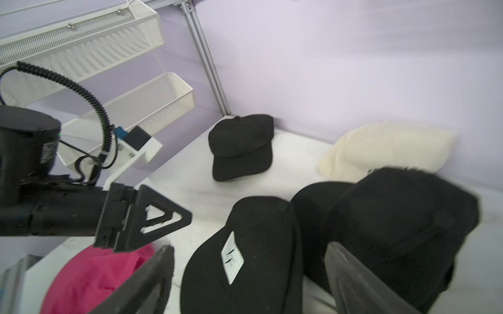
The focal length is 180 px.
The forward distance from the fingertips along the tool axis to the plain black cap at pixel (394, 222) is 0.074 m.
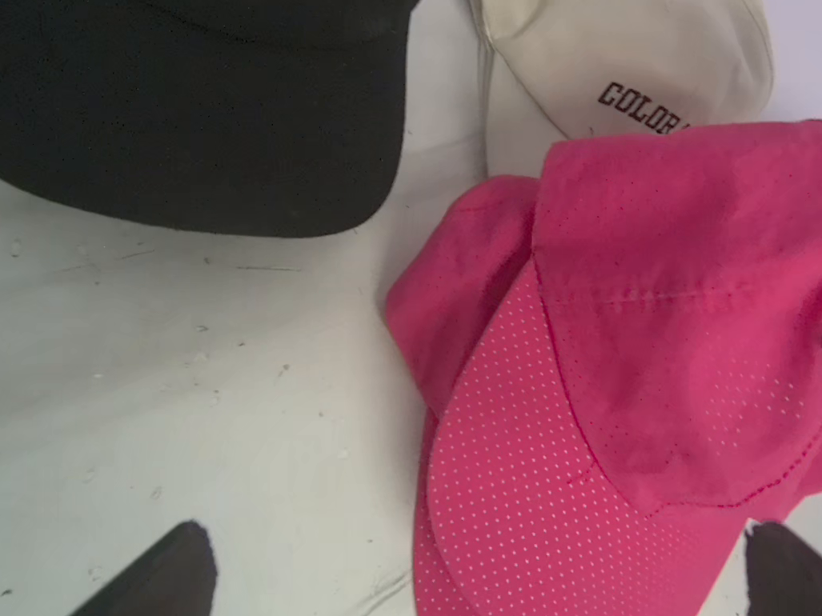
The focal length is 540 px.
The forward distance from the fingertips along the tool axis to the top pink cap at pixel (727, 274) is 0.090 m.
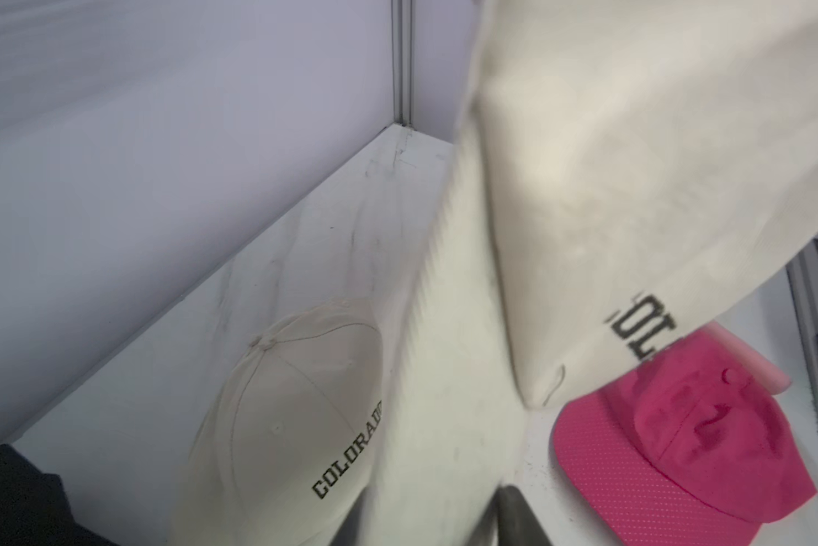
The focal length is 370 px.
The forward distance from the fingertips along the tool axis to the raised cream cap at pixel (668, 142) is 0.014 m.
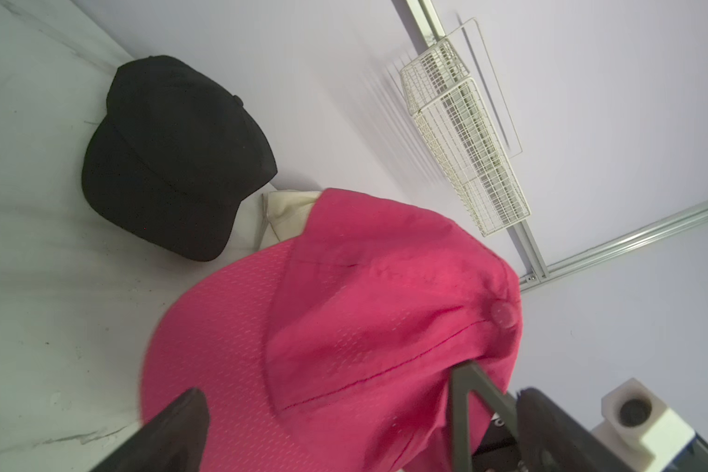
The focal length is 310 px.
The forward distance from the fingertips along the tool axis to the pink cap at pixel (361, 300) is 0.088 m.
